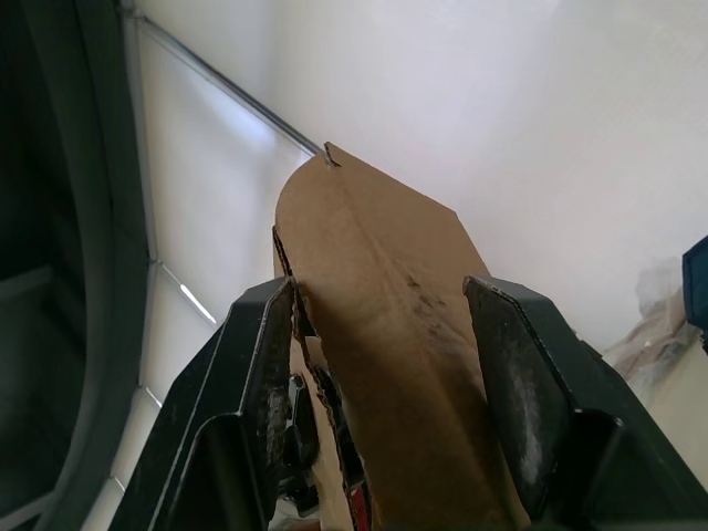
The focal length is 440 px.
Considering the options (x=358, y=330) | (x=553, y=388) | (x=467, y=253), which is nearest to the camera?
(x=553, y=388)

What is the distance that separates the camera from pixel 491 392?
8.3 cm

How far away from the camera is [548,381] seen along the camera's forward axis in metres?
0.065

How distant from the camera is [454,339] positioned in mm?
92

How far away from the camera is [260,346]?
7.0 cm

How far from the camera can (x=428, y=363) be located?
0.083 meters

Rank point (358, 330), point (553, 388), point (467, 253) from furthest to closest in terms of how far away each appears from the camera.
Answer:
point (467, 253) → point (358, 330) → point (553, 388)

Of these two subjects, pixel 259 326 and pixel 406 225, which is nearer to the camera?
pixel 259 326

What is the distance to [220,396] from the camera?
0.062m

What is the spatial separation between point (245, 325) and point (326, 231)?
4.0 cm

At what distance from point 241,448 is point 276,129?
47.02 inches

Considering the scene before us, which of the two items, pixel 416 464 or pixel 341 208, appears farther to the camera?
pixel 341 208

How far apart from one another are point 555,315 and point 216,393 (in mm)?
56

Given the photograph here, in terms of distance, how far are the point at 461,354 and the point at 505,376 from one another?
13mm

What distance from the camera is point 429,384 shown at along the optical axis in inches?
3.19

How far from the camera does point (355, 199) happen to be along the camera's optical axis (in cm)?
11.0

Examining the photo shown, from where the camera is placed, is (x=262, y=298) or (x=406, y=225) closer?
(x=262, y=298)

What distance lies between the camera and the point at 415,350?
0.085 m

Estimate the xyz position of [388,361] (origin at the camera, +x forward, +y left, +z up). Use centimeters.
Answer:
(8.5, -0.6, -1.9)

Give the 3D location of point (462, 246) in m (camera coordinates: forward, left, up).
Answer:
(0.137, -0.033, 0.006)

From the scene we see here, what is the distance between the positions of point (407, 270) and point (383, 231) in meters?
0.013

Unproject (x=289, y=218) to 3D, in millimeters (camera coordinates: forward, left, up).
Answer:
(116, 18, 12)

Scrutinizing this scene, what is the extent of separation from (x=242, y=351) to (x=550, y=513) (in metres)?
0.053
